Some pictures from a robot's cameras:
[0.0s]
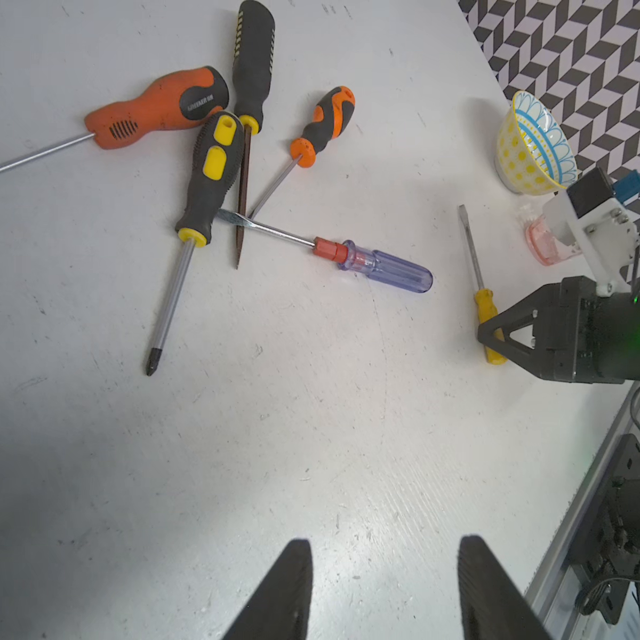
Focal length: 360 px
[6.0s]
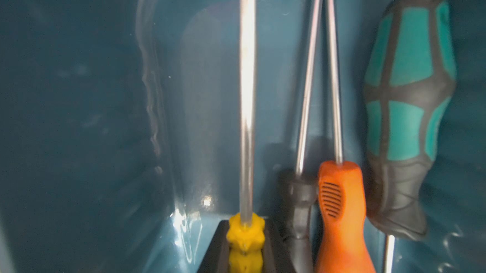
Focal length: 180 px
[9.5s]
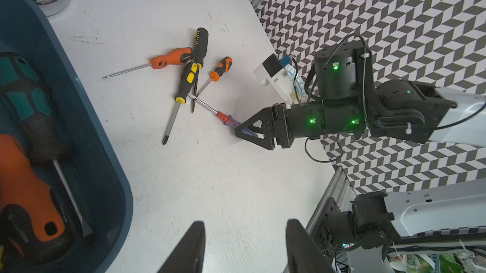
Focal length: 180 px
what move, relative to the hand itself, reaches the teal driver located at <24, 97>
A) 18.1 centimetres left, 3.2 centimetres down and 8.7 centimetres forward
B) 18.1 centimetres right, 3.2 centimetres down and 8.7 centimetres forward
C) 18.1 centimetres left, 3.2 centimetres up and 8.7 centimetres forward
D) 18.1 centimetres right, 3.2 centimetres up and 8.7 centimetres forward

C) 18.1 centimetres left, 3.2 centimetres up and 8.7 centimetres forward

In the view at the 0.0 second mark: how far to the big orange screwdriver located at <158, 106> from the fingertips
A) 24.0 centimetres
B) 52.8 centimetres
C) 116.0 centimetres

A) 24.0 centimetres

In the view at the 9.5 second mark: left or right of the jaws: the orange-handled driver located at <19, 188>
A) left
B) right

A) left

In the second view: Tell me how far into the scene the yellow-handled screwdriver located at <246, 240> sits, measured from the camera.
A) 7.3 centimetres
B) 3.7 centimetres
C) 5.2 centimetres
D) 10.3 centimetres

A) 7.3 centimetres

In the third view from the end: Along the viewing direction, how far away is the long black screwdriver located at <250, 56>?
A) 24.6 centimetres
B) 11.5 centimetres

A) 24.6 centimetres

